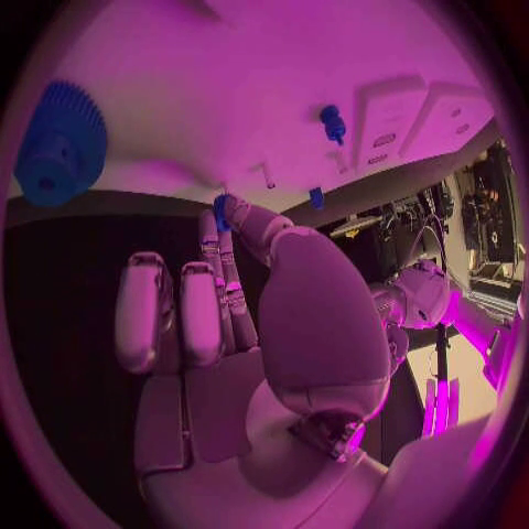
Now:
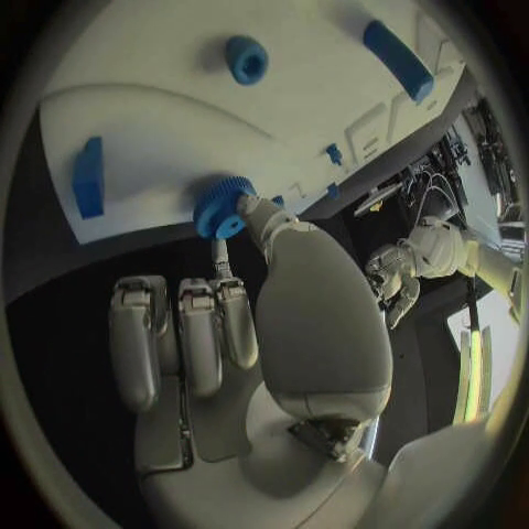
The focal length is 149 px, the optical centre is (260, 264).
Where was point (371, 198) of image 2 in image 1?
[349, 224]
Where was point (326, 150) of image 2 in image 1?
[321, 114]
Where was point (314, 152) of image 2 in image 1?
[301, 106]
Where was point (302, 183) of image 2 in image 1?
[271, 165]
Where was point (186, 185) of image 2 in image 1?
moved
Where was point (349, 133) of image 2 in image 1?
[367, 97]
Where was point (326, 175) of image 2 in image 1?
[313, 166]
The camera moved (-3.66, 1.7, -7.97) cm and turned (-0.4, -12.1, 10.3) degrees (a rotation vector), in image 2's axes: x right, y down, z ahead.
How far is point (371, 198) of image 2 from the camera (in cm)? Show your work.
Same point in image 1: (349, 224)
Lens distortion: too large to triangulate
Depth ~ 121.0 cm
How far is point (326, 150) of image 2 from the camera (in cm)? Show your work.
Same point in image 1: (321, 114)
Lens distortion: too large to triangulate
Depth ~ 14.7 cm
